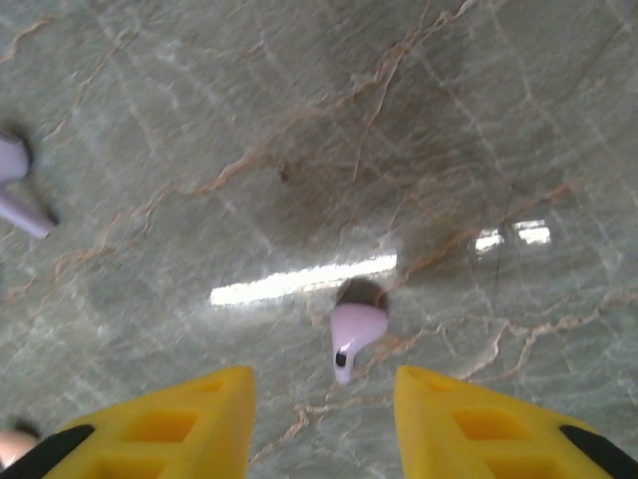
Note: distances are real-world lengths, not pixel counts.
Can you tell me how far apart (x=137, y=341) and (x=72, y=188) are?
0.195 feet

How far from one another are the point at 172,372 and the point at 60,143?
0.088 metres

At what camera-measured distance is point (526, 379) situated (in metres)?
0.119

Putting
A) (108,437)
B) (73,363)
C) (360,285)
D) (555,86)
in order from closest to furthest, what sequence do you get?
(108,437), (555,86), (360,285), (73,363)

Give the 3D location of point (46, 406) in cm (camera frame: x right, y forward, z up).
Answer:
(-12.3, 17.1, -7.6)

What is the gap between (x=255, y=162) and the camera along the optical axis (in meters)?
0.103

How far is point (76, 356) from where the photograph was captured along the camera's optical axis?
0.152 m

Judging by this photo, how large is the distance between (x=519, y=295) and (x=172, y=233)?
0.102 m

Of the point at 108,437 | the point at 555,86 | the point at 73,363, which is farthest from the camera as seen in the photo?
the point at 73,363

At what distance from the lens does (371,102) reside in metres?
0.092

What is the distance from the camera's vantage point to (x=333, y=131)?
0.315 feet

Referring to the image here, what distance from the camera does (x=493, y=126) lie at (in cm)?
8.9

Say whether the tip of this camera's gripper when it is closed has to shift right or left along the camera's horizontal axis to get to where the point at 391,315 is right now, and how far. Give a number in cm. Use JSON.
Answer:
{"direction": "right", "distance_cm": 2.0}

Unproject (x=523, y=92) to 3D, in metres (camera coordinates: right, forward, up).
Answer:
(0.044, 0.085, 0.032)

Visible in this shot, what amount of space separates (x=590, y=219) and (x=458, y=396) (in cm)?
5.7

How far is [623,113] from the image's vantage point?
84 mm

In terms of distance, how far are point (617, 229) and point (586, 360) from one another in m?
0.042

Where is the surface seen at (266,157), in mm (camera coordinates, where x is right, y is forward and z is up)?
(-15, 102, 21)

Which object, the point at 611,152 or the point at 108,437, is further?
the point at 611,152

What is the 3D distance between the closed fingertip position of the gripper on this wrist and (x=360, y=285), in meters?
0.032

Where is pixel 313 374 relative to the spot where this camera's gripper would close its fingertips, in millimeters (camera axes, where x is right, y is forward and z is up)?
(-4, 41, -13)

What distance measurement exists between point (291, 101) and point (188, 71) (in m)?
0.027

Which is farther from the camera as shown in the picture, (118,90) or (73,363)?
(73,363)

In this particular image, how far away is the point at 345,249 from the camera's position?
0.110m

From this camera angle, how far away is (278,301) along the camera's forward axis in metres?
0.123

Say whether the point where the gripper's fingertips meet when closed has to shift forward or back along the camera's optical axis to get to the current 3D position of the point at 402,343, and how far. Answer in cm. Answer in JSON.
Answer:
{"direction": "forward", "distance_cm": 2.8}
